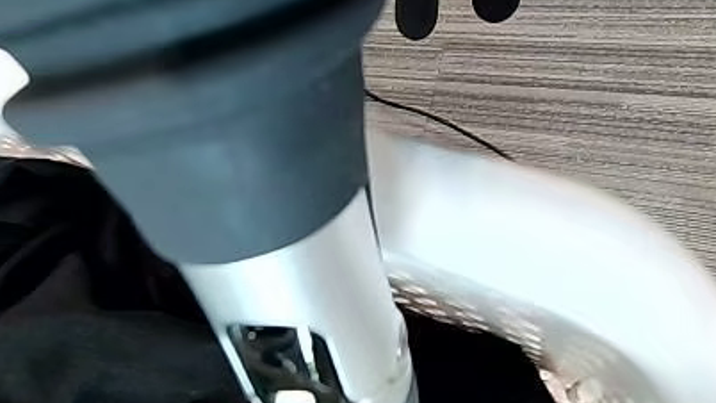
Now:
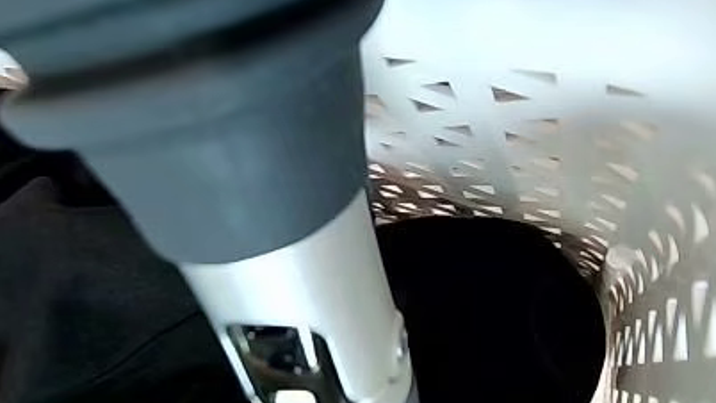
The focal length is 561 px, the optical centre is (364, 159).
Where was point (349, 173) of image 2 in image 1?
on the gripper
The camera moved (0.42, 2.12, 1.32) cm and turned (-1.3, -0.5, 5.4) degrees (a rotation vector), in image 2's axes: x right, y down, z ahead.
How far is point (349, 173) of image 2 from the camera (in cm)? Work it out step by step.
Same point in image 1: it moves with the camera, so can't triangulate
Depth ≈ 7.2 cm
